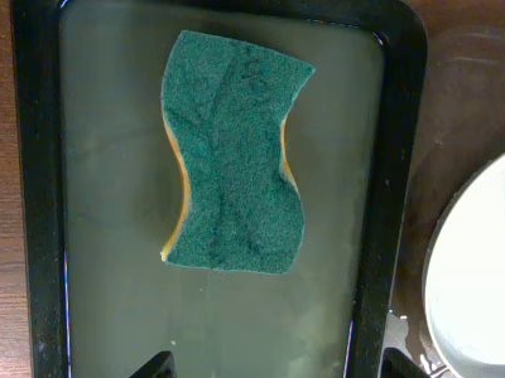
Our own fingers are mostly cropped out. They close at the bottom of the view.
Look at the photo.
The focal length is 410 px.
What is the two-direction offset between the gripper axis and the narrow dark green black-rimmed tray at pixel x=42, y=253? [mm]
Left: 119 mm / down: 29 mm.

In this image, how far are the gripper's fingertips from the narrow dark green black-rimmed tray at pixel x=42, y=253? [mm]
162 mm.

